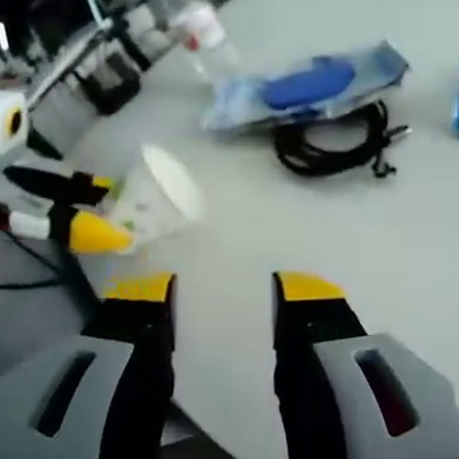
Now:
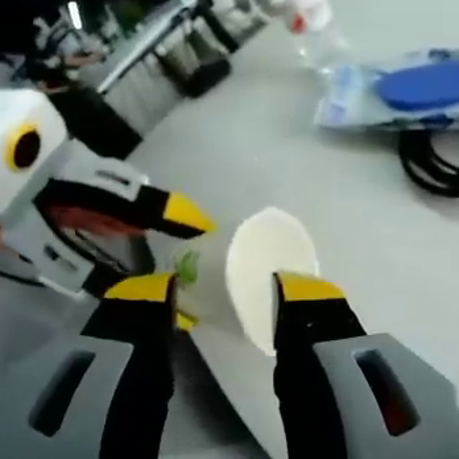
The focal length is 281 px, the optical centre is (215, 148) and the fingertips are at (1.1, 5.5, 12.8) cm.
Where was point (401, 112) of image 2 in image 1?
[277, 111]
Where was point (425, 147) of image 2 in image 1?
[298, 137]
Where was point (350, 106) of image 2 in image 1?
[233, 110]
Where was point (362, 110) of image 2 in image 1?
[244, 112]
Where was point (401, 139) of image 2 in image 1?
[277, 133]
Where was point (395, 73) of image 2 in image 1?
[276, 80]
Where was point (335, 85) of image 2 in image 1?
[224, 94]
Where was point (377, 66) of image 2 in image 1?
[264, 75]
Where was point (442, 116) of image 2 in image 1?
[309, 110]
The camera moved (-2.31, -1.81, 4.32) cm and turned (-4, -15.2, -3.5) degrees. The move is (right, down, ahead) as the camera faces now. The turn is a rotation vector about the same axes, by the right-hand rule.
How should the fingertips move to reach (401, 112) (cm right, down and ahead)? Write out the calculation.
Match in image 1: (277, 111)
Lens distortion: too large to triangulate
Estimated depth ≈ 18.9 cm
Right of the camera ≈ 15.0 cm
Down from the camera ≈ -2.9 cm
From the fingertips = (right, down, depth) − fingertips = (15.0, -2.9, 18.9) − (1.1, 5.5, 12.8) = (13.9, -8.4, 6.1) cm
If I closed now, would that point be between the fingertips? no
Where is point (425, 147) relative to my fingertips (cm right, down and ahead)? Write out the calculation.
Match in image 1: (298, 137)
Lens distortion: too large to triangulate
Estimated depth ≈ 16.5 cm
Right of the camera ≈ 15.5 cm
Down from the camera ≈ -0.1 cm
From the fingertips = (right, down, depth) − fingertips = (15.5, -0.1, 16.5) − (1.1, 5.5, 12.8) = (14.4, -5.6, 3.7) cm
If I closed now, would that point be between the fingertips? no
